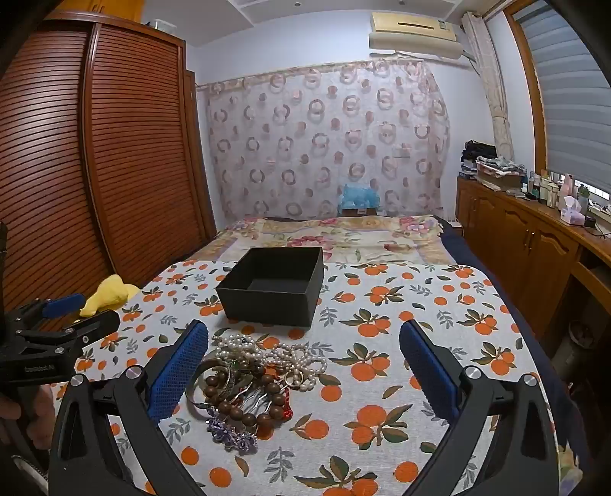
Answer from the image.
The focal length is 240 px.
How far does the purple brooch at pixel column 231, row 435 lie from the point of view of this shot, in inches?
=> 6.3 in
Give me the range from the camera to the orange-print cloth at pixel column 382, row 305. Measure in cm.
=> 32.2 cm
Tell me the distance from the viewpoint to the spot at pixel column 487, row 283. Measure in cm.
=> 31.8 cm
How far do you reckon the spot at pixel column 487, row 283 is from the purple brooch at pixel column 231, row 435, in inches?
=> 17.0 in
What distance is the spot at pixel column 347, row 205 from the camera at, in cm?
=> 209.4 cm
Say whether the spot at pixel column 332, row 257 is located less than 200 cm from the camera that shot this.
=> yes
